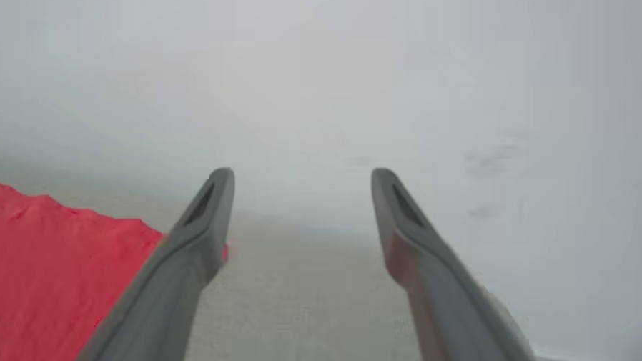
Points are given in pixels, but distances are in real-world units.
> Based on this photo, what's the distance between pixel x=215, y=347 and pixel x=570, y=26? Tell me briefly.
Approximately 56.5 centimetres.
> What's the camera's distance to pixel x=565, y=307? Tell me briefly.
67.5 centimetres from the camera.
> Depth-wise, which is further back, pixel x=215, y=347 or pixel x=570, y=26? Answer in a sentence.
Pixel x=570, y=26, it's more distant.
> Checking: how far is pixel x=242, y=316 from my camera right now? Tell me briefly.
35.0 centimetres.
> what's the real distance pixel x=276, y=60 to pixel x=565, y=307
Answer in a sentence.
It comes to 68.4 centimetres.
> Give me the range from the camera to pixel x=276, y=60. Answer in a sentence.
It's 51.4 centimetres away.
